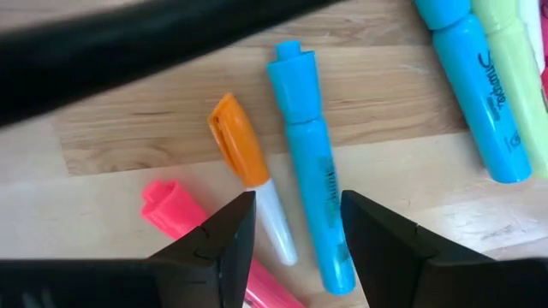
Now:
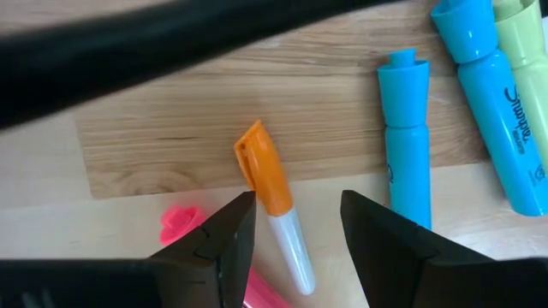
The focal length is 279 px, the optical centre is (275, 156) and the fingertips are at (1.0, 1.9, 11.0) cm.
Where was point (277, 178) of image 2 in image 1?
[252, 152]
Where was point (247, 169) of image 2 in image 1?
[223, 143]
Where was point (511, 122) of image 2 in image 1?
[486, 89]
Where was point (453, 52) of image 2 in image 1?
[426, 18]
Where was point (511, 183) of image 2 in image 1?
[489, 151]
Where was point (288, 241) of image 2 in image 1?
[267, 213]
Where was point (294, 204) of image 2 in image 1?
[270, 176]
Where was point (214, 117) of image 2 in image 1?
[185, 91]
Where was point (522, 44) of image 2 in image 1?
[495, 8]
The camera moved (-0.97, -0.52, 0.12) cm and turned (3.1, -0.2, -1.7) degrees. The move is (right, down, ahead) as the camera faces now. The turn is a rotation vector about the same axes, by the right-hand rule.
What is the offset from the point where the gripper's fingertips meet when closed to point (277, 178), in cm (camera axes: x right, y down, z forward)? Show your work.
Same point in image 1: (252, 152)
Lens distortion: small
Corrected for the turn = (252, 152) rotated by (-3.1, 0.2, 1.7) degrees = (253, 166)
Parallax in x = 253 − 277 = -24 px
Pixels from centre = 253 − 275 = -22 px
Depth = (focal length × move right − pixels from centre × move ahead) / parallax = (279 × (-0.97) − (-22) × 0.12) / (-24) = (-270.63 − (-2.64)) / (-24) = -267.99 / (-24) = 11.2 cm
Right of the camera = (x − centre x) × depth / focal length = (277 − 275) × 11.2 / 279 = 0.1 cm
Down from the camera = (y − centre y) × depth / focal length = (178 − 156) × 11.2 / 279 = 0.9 cm
From the fingertips = (right, down, depth) − fingertips = (0.1, 0.9, 11.2) − (1.0, 1.9, 11.0) = (-0.9, -1.0, 0.2) cm
Between the fingers? maybe
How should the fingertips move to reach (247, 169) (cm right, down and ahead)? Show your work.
Same point in image 1: (223, 143)
Lens distortion: small
Corrected for the turn = (223, 143) rotated by (-3.1, 0.2, 1.7) degrees = (224, 157)
Parallax in x = 224 − 247 = -23 px
Pixels from centre = 224 − 275 = -51 px
Depth = (focal length × move right − pixels from centre × move ahead) / parallax = (279 × (-0.97) − (-51) × 0.12) / (-23) = (-270.63 − (-6.12)) / (-23) = -264.51 / (-23) = 11.5 cm
Right of the camera = (x − centre x) × depth / focal length = (247 − 275) × 11.5 / 279 = -1.2 cm
Down from the camera = (y − centre y) × depth / focal length = (169 − 156) × 11.5 / 279 = 0.5 cm
From the fingertips = (right, down, depth) − fingertips = (-1.2, 0.5, 11.5) − (1.0, 1.9, 11.0) = (-2.2, -1.4, 0.5) cm
Between the fingers? maybe
